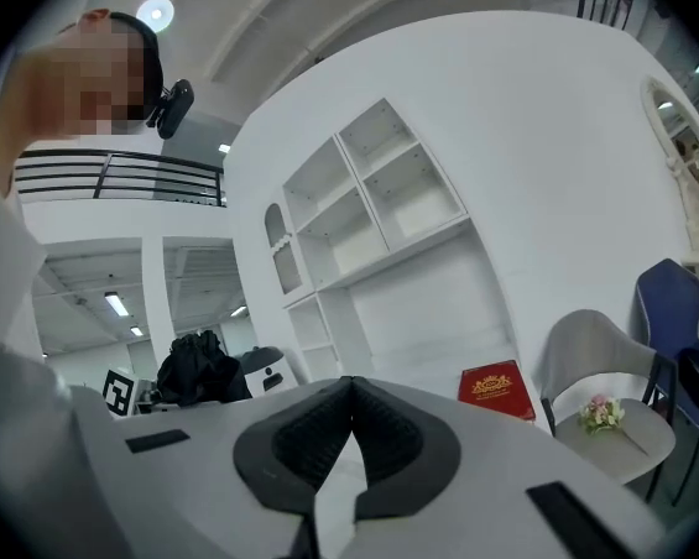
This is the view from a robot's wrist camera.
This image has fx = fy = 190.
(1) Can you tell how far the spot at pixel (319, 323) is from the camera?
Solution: Roughly 1171 millimetres.
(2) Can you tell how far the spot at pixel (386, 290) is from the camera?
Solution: Roughly 935 millimetres.
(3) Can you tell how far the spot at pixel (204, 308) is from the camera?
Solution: Roughly 4212 millimetres.
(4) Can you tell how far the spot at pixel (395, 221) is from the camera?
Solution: Roughly 814 millimetres.
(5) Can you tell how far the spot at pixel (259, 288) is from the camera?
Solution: Roughly 1650 millimetres.
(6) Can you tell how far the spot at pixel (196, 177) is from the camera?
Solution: Roughly 2021 millimetres.
